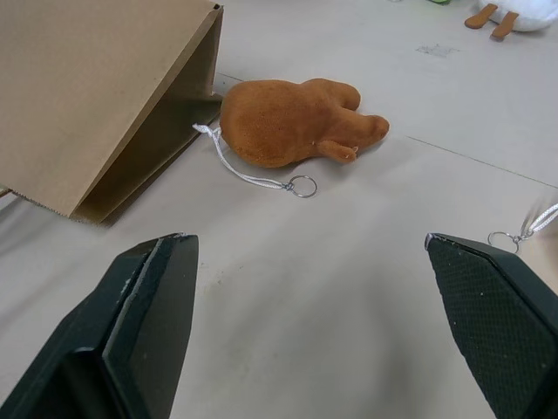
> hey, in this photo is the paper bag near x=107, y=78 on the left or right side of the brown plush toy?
Left.
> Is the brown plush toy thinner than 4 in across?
Yes.
